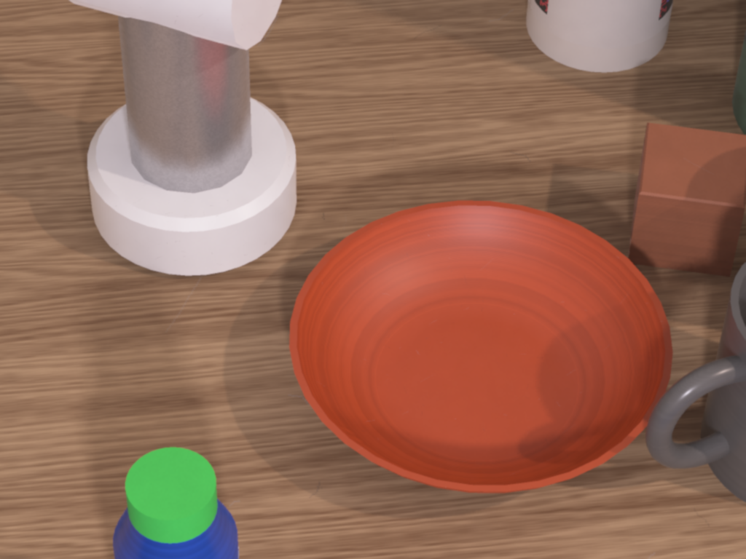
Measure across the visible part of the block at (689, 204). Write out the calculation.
Actual size: about 6.1 cm
Edges: (681, 269), (700, 129)
Apparent size = sqrt((700 - 681)^2 + (269 - 129)^2) = 141 px
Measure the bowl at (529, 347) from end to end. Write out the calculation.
Actual size: about 15.2 cm
Edges: (289, 341), (672, 352)
Apparent size = sqrt((672 - 289)^2 + (352 - 341)^2) = 383 px
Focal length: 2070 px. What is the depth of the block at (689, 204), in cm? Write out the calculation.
Distance = focal length * actual size / apparent size = 2070 * 6.1 / 141 = 89.6 cm
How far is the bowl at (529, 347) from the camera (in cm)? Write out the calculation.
Distance = focal length * actual size / apparent size = 2070 * 15.2 / 383 = 82.2 cm
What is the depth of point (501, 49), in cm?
99.0
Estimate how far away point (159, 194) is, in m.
0.871
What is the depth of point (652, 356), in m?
0.831
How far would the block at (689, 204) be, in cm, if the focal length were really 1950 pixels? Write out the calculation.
Distance = focal length * actual size / apparent size = 1950 * 6.1 / 141 = 84.4 cm
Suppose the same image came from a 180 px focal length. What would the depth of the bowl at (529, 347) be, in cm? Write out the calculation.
Distance = focal length * actual size / apparent size = 180 * 15.2 / 383 = 7.1 cm
